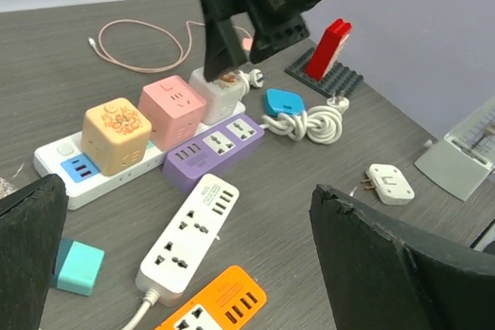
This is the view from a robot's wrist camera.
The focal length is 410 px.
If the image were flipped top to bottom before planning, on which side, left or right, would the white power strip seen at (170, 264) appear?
left
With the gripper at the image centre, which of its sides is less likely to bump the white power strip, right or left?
right
